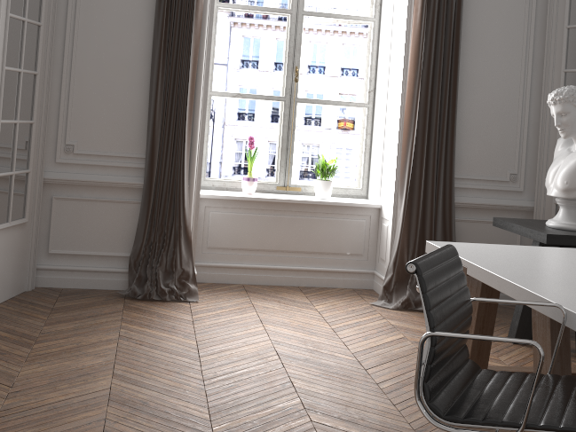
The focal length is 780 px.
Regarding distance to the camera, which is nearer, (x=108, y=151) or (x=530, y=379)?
(x=530, y=379)

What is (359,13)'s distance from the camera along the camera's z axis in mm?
9286

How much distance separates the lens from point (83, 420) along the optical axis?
3419 mm

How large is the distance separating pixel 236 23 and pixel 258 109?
1065 millimetres

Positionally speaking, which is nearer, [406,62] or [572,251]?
[572,251]

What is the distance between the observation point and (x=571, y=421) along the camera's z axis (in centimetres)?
223

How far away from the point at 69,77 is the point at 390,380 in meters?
3.08

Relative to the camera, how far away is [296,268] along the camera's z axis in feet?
20.8

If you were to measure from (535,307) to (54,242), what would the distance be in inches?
148

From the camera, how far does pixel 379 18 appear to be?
6.54 meters

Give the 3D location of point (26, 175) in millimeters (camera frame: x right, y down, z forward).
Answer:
(-1766, -275, 5292)

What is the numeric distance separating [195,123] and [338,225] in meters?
1.48

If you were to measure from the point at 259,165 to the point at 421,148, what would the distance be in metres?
3.80

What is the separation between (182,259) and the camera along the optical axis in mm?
5662

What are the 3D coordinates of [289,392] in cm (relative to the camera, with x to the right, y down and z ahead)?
(1, 84, 395)

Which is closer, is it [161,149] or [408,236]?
[161,149]

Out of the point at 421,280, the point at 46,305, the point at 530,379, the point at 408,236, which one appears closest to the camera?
the point at 421,280

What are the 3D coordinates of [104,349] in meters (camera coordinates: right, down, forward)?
(-1.00, 0.71, 4.39)

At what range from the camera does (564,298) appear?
2.88 meters

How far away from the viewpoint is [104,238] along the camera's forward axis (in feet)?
18.8

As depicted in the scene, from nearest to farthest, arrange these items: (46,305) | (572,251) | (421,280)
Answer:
1. (421,280)
2. (572,251)
3. (46,305)

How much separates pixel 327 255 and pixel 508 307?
4.76 feet

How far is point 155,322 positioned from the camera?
16.4 feet
